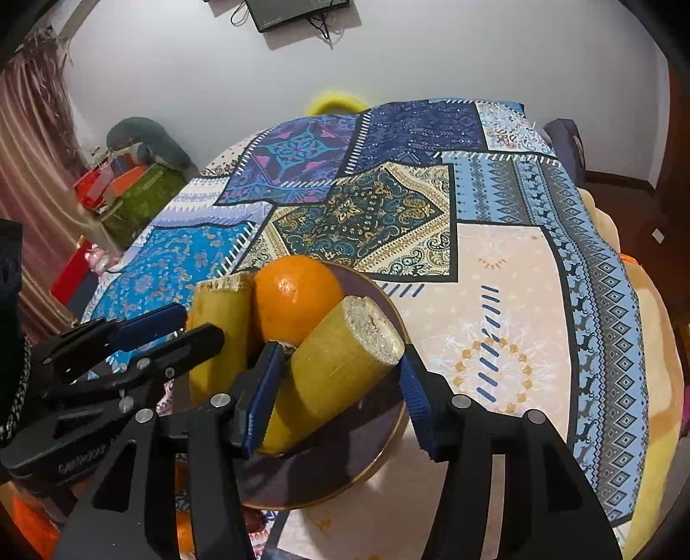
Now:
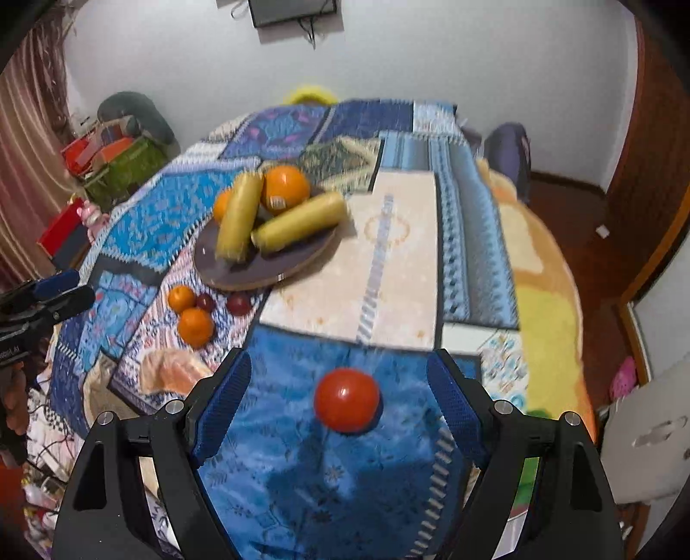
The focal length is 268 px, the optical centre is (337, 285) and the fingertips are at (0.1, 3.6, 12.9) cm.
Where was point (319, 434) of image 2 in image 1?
out of view
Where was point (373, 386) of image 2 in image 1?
out of view
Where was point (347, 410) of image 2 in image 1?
out of view
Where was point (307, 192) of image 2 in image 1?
[336, 298]
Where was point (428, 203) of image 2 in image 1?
[552, 308]
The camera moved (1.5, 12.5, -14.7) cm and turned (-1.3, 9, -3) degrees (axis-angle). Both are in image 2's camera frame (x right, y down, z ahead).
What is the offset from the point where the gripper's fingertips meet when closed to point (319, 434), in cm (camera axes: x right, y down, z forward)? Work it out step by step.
Same point in image 1: out of view, so can't triangulate
Estimated depth ≈ 18.2 cm
Right of the camera ≈ -1.3 cm
Down from the camera ≈ 11.4 cm
From the fingertips = (right, down, depth) − fingertips = (-1.3, 11.4, 18.2) − (0.1, 3.6, 12.9) = (-1.4, 7.8, 5.3) cm
Is that point where the fingertips would close? no
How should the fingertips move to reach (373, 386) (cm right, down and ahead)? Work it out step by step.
Same point in image 1: out of view, so can't triangulate
Estimated depth ≈ 17.3 cm
Right of the camera ≈ 2.5 cm
Down from the camera ≈ 6.9 cm
From the fingertips = (right, down, depth) − fingertips = (2.5, 6.9, 17.3) − (0.1, 3.6, 12.9) = (2.4, 3.3, 4.4) cm
Is that point where the fingertips would close? no
